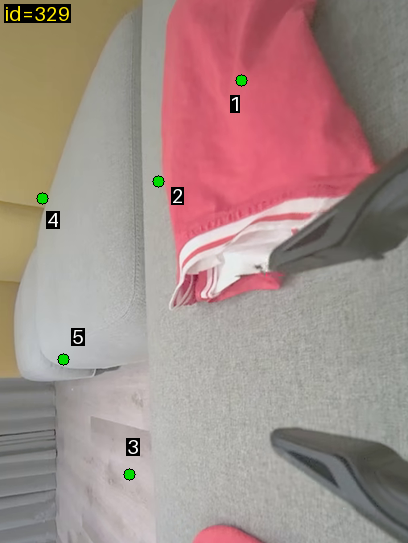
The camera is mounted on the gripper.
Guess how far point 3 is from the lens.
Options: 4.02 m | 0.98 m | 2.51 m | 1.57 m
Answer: 1.57 m
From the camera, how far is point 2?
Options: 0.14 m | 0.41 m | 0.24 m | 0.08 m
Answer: 0.41 m
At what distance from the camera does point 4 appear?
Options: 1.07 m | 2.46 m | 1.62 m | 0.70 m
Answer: 1.62 m
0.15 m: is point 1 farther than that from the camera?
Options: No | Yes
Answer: Yes
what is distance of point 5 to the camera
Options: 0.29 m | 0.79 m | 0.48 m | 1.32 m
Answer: 1.32 m
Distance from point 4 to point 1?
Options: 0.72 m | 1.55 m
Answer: 1.55 m
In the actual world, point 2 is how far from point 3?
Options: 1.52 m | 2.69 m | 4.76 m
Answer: 1.52 m
